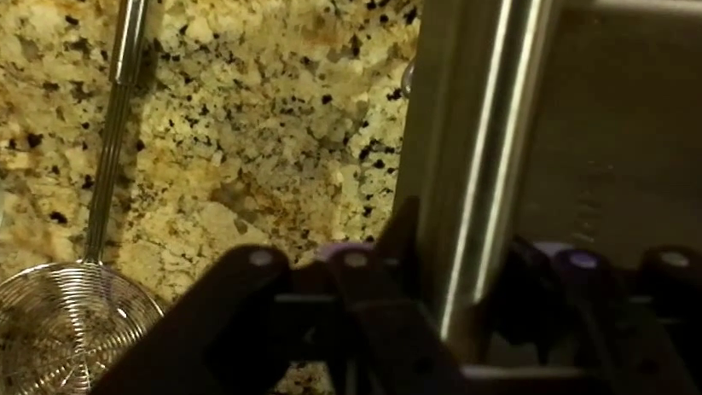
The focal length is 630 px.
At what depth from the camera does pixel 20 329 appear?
431 mm

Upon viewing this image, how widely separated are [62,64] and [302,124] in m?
0.157

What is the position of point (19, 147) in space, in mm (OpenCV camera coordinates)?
(-215, -33, 394)

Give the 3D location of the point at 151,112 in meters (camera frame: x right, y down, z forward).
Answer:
(-0.131, -0.056, 0.402)

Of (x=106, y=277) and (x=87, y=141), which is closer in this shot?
(x=87, y=141)

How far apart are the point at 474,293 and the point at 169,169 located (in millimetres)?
317

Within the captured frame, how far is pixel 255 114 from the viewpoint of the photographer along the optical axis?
1.357 ft

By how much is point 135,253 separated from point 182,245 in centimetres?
3.3

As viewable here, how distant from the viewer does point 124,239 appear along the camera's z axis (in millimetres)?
424

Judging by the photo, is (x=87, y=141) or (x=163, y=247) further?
(x=163, y=247)

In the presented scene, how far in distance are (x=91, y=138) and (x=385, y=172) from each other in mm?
200

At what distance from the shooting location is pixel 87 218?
0.415 meters

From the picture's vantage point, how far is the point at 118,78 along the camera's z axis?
371 millimetres

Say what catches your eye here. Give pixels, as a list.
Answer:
- wire strainer [58, 360]
- shiny handle bar [503, 80]

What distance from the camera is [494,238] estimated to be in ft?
0.442

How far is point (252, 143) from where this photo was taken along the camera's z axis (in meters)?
0.419

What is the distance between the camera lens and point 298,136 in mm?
423
